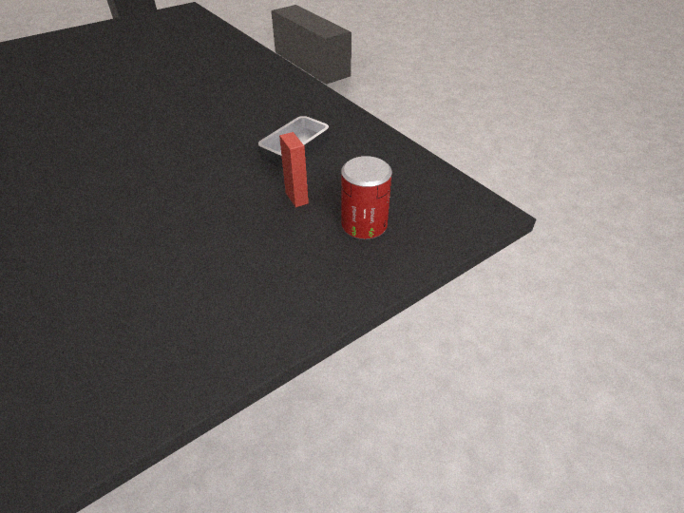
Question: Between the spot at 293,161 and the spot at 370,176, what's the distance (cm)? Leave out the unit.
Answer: 13

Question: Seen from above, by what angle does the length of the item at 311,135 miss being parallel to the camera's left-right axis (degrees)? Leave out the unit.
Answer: 54

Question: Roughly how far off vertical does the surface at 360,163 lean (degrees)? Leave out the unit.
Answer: 90

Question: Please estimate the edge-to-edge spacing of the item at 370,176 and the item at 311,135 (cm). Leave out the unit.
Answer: 17

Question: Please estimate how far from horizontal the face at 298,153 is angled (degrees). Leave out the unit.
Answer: 90

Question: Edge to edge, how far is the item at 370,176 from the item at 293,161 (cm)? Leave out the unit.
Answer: 7

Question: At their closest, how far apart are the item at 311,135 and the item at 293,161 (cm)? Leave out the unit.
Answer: 7

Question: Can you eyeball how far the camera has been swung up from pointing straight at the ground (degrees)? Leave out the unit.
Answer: 45

